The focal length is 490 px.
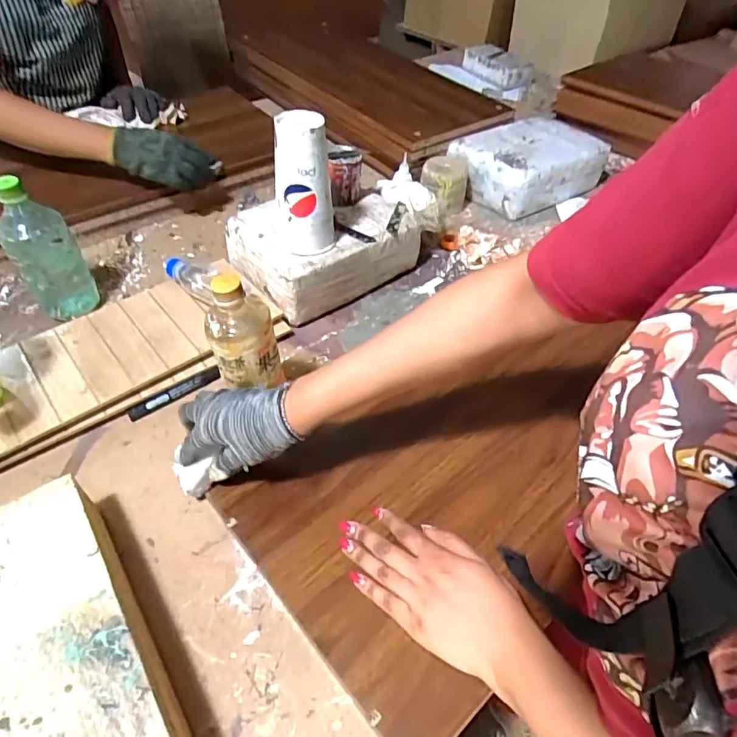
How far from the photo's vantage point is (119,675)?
1.146ft

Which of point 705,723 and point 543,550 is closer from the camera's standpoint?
point 705,723

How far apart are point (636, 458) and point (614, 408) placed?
3.6 centimetres

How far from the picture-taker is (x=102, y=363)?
2.101 ft

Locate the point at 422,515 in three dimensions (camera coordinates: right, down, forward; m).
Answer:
(0.055, 0.151, 0.500)

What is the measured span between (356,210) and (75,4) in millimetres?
725

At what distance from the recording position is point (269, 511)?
1.670 ft

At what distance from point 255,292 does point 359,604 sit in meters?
0.48

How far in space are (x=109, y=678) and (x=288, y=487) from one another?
22.3cm

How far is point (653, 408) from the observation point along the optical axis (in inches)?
8.92

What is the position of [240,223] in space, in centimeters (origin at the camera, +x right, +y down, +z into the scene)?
(-20.0, -22.7, 75.8)

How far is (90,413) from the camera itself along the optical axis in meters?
0.59

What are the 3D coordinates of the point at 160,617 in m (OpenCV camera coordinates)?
(-0.192, 0.231, 0.450)

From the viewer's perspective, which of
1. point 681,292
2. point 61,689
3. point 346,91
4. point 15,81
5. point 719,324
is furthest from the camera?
point 346,91

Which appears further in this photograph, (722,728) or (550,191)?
(550,191)

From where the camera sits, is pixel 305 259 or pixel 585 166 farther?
pixel 585 166

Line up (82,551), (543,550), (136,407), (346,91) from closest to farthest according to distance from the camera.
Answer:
(82,551) < (543,550) < (136,407) < (346,91)

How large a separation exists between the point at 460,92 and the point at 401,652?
3.943 feet

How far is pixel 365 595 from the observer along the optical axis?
1.443ft

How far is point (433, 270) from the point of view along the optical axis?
2.833ft

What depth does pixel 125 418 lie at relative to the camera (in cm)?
62.1

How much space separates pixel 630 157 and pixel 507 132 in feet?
1.19

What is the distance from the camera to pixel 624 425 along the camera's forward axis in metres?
0.24
